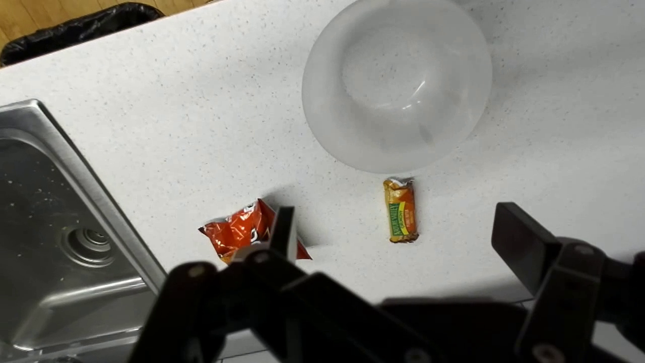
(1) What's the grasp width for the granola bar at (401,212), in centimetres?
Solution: Approximately 4.1 centimetres.
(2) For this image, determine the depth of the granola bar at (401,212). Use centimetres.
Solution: It's about 54.5 centimetres away.
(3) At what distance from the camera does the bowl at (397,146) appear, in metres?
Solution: I'd estimate 0.456 metres.
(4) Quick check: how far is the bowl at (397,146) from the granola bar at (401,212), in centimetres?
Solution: It comes to 12.8 centimetres.
